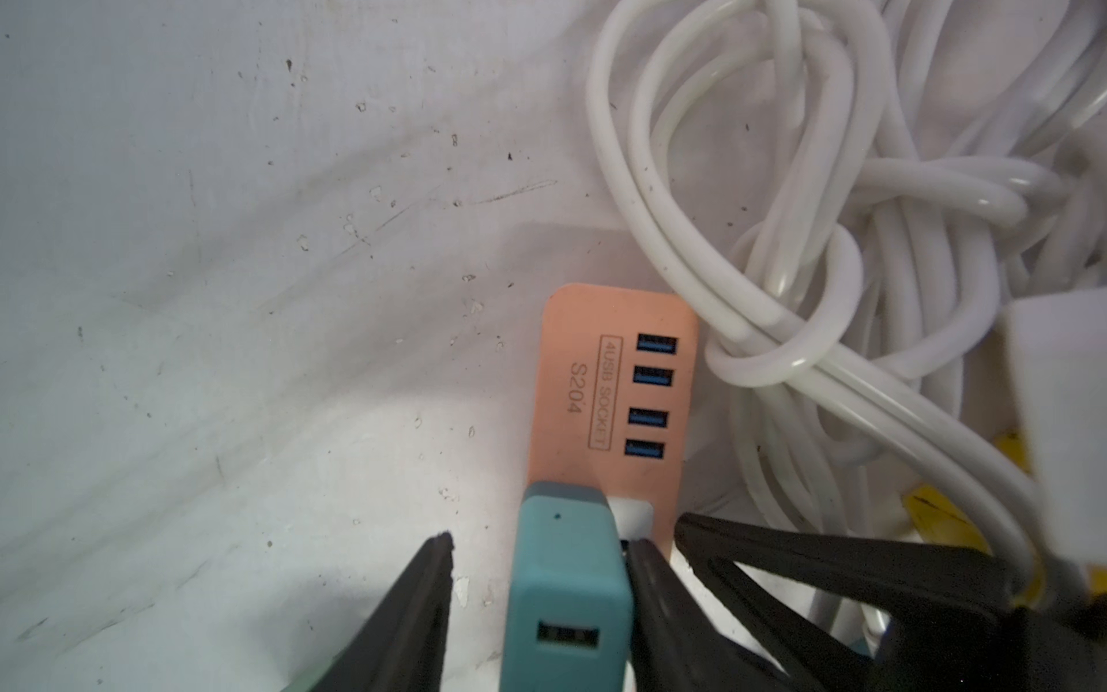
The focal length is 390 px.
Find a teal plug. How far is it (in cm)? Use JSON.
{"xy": [571, 601], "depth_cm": 7.7}
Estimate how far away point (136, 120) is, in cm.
14.7
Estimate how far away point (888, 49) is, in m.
0.10
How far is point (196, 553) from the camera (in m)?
0.16
